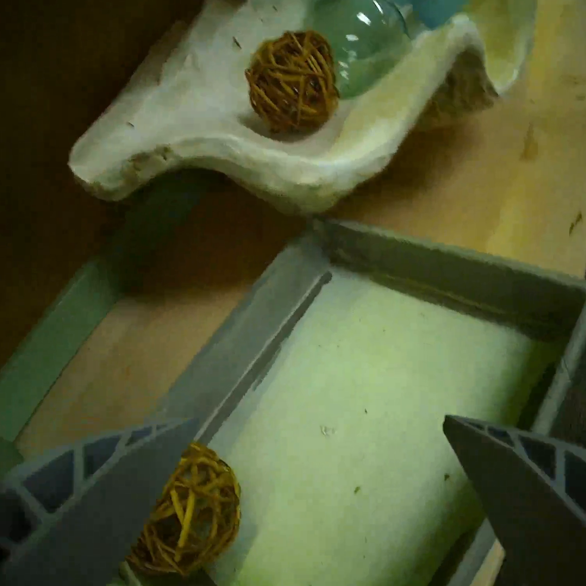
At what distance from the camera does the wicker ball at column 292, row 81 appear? 27.7 cm
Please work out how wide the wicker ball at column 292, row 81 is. 6.9 cm
